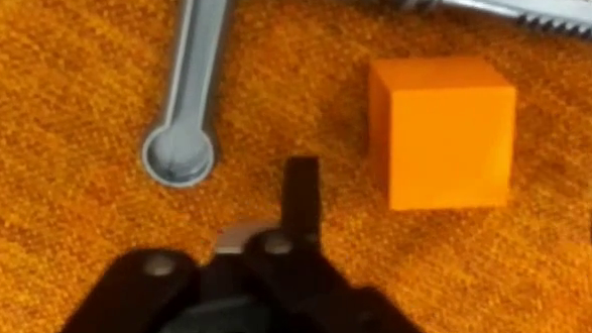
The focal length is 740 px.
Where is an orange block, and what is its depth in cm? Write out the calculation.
Position in the image: (444, 99)
Endpoints: (441, 57), (444, 207)
Size in pixels = sqrt((444 - 441)^2 + (207 - 57)^2) = 150 px
True size ≈ 3.1 cm
Depth = focal length * true size / size in pixels = 740 * 3.1 / 150 = 15.3 cm
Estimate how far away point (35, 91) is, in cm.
15.7
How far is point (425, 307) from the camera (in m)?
0.187
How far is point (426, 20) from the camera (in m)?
0.161
